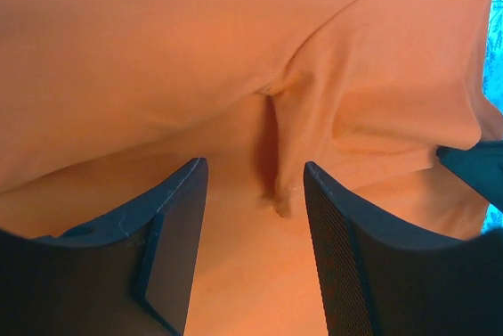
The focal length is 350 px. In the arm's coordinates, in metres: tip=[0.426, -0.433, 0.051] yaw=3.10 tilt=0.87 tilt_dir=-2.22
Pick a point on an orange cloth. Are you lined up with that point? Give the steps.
Orange cloth: pixel (261, 42)
Going straight down, the gripper lands at: (223, 153)
Error right in the picture ≈ 0.015 m
Error up in the picture ≈ 0.053 m
Picture right, in the arm's axes = (cos(yaw), sin(yaw)) = (cos(3.10), sin(3.10)) = (-0.999, 0.042)
Picture up, in the arm's axes = (-sin(yaw), cos(yaw)) = (-0.042, -0.999)
Move = error right × picture right + error up × picture up = 0.015 × (-0.999, 0.042) + 0.053 × (-0.042, -0.999) = (-0.017, -0.052) m
Target = tip + move = (0.426, -0.433) + (-0.017, -0.052) = (0.409, -0.485) m
Distance to move = √((-0.017)² + (-0.052)²) = 0.055 m
Lined up (within 0.02 m)? 0.055 ≥ 0.02, so no
